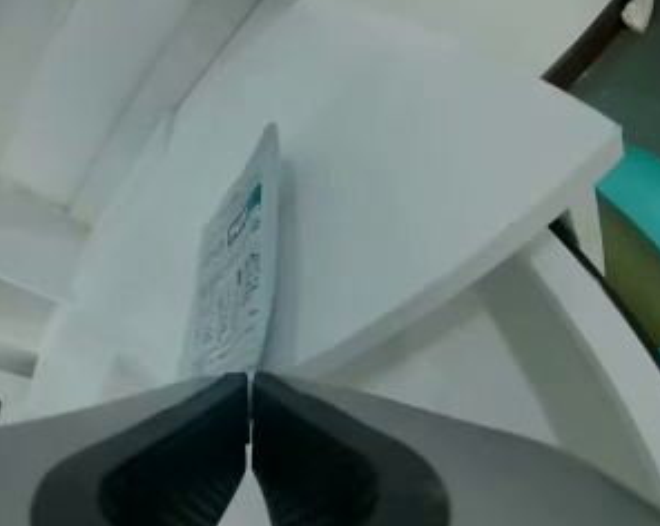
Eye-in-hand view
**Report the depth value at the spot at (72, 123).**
514 mm.

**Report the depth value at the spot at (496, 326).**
218 mm.

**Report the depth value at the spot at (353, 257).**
136 mm.

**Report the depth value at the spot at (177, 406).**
83 mm.

